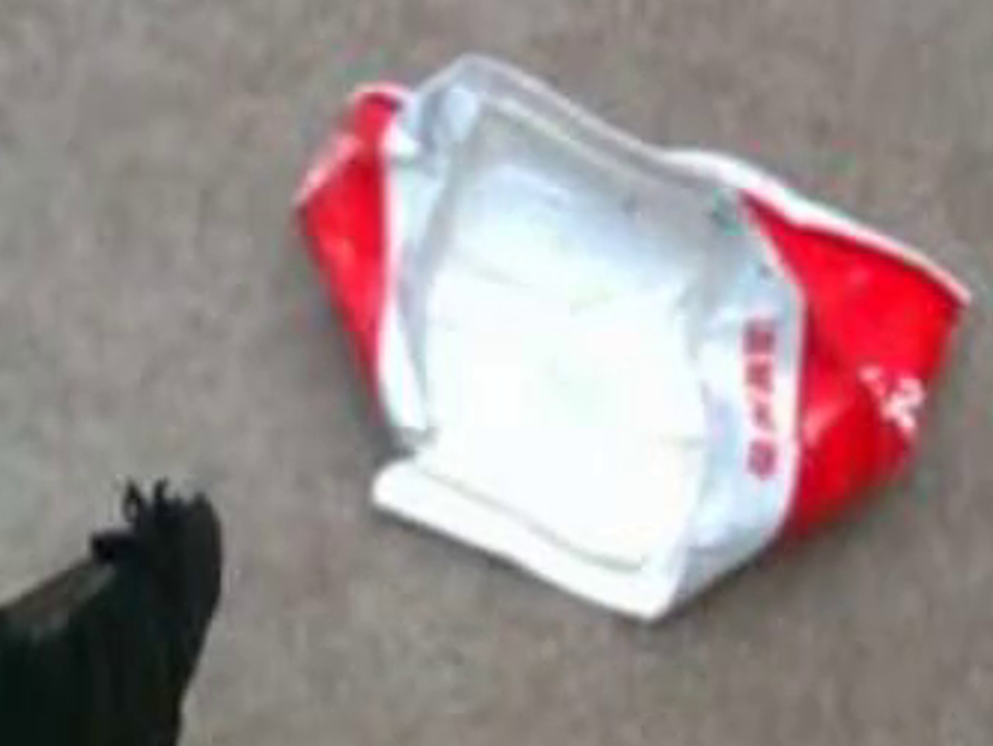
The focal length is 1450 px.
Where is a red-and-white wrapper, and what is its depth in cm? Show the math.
Pixel: (627, 341)
Endpoints: (303, 222), (887, 479)
Size in pixels = sqrt((887 - 303)^2 + (479 - 222)^2) = 638 px
Real size ≈ 14.0 cm
Distance from the camera = focal length * real size / size in pixels = 1450 * 14.0 / 638 = 31.8 cm
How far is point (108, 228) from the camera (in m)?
0.36
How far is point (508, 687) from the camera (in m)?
0.31
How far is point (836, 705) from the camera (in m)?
0.32
